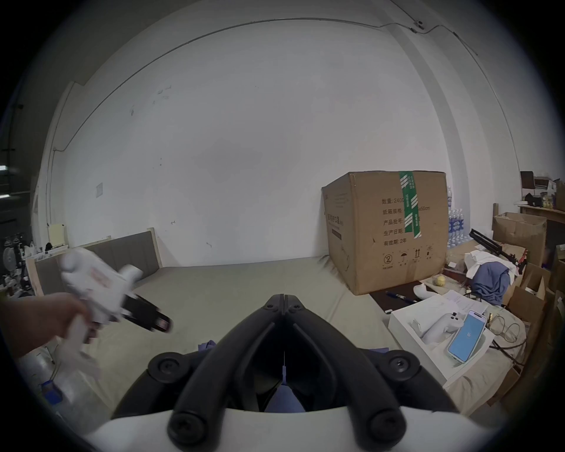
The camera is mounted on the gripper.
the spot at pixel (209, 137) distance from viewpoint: 1161 millimetres
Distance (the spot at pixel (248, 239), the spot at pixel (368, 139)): 1234 millimetres
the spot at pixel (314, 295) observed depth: 674 millimetres
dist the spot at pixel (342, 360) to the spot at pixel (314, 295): 683 millimetres
